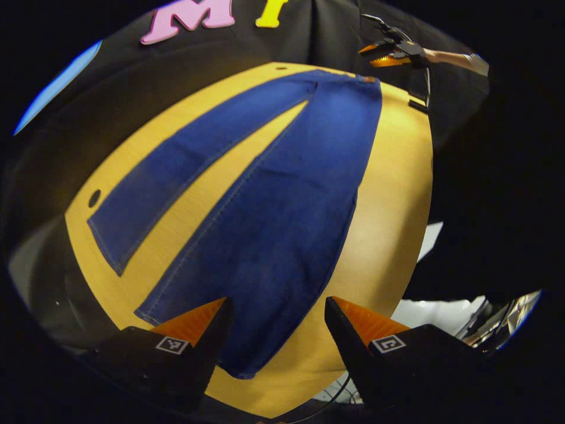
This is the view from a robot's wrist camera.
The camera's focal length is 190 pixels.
depth at the dark blue denim jeans at <279, 194> (centimetres) ... 27.8
depth at the yellow wooden worktop at <391, 194> (centimetres) ... 27.5
depth at point <196, 152> (centimetres) ... 32.9
depth at point <239, 331> (centimetres) ... 17.6
